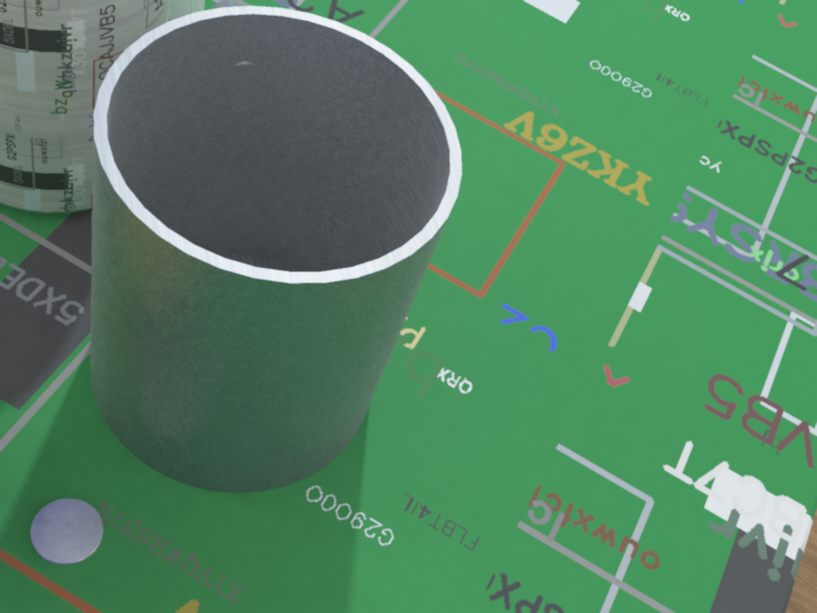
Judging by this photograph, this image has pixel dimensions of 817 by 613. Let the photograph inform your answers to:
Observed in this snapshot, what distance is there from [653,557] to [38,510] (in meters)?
0.192

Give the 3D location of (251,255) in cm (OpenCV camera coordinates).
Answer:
(-5.4, -1.8, 38.7)

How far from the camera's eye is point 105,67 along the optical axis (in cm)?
33.3

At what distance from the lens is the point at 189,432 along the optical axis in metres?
0.312

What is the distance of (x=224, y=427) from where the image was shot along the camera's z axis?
30.7 centimetres

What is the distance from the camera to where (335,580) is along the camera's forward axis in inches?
13.08

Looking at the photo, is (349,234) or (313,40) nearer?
(313,40)

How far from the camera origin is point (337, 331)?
0.275 meters

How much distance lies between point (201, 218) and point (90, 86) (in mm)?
55

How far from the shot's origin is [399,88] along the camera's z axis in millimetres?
306

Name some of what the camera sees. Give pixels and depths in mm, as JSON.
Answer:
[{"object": "mug", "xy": [266, 189], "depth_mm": 359}]

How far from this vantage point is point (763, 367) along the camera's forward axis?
1.377ft

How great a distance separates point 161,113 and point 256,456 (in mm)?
101

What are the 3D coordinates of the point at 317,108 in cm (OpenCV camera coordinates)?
(-2.7, -5.8, 32.8)

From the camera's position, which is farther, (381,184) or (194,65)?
(381,184)

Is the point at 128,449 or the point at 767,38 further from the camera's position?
the point at 767,38

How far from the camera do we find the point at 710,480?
0.385 m

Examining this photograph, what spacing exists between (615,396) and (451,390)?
0.199 feet
